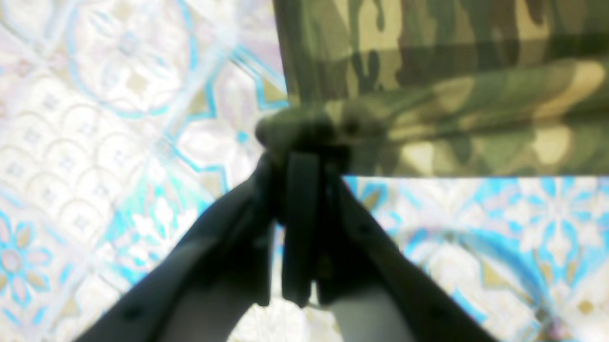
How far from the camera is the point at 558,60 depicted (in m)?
0.21

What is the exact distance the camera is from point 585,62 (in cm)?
20.4

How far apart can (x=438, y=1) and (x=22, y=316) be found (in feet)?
1.17

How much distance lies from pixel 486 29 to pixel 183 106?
0.18 metres

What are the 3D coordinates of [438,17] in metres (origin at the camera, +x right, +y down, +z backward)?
(0.075, -0.085, -0.212)

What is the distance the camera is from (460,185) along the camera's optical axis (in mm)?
227

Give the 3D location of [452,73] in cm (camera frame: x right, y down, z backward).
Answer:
(8.4, -5.5, -21.3)

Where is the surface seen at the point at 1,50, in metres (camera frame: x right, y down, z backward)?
(-0.200, -0.080, -0.240)

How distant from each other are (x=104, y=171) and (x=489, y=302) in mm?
268

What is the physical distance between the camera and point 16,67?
240mm

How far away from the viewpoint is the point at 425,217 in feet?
0.76

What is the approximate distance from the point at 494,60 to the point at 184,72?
0.593ft

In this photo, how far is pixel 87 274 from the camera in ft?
0.83

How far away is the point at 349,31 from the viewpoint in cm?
21.5

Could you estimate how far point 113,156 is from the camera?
0.24 metres

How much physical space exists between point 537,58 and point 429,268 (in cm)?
13.7

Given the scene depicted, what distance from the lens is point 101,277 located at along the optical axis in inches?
9.94

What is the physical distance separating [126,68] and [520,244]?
270 millimetres
